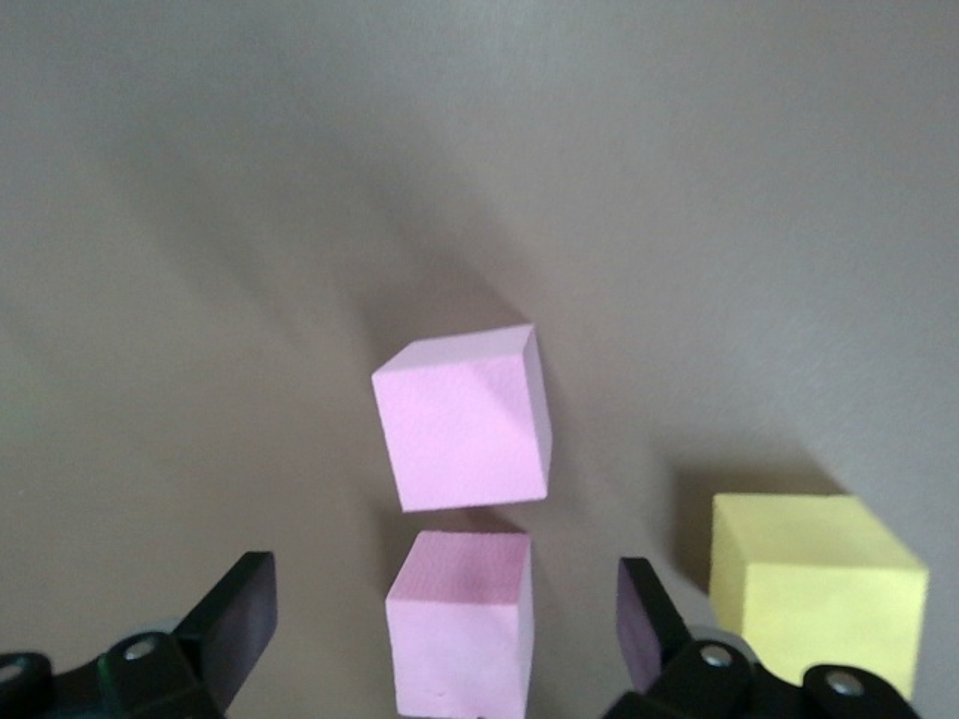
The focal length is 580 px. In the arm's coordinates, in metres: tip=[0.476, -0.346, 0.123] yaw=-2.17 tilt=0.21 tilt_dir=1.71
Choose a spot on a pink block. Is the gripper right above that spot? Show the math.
Pink block: pixel (460, 595)
Where the gripper would land: (485, 482)
Gap right in the image: about -0.013 m
Gap up in the image: about -0.060 m
Image right, in the arm's axes = (cos(yaw), sin(yaw)) = (cos(-2.17), sin(-2.17)) = (-0.564, -0.826)
Image up, in the arm's axes = (-sin(yaw), cos(yaw)) = (0.826, -0.564)
Move = gap right * image right + gap up * image up = -0.013 * (-0.564, -0.826) + (-0.060) * (0.826, -0.564) = (-0.042, 0.045) m
Goal = tip + move = (0.476, -0.346) + (-0.042, 0.045) = (0.434, -0.301) m
Length of the move = sqrt((-0.042)^2 + 0.045^2) = 0.062 m
Lined up (within 0.02 m)? 0.062 >= 0.02, so no
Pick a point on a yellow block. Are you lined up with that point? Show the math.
Yellow block: pixel (817, 584)
Where the gripper would land: (485, 482)
Gap right in the image: about 0.129 m
Gap up in the image: about -0.038 m
Image right, in the arm's axes = (cos(yaw), sin(yaw)) = (cos(-2.17), sin(-2.17)) = (-0.564, -0.826)
Image up, in the arm's axes = (-sin(yaw), cos(yaw)) = (0.826, -0.564)
Move = gap right * image right + gap up * image up = 0.129 * (-0.564, -0.826) + (-0.038) * (0.826, -0.564) = (-0.104, -0.085) m
Goal = tip + move = (0.476, -0.346) + (-0.104, -0.085) = (0.372, -0.431) m
Length of the move = sqrt((-0.104)^2 + (-0.085)^2) = 0.134 m
Lined up (within 0.02 m)? 0.134 >= 0.02, so no
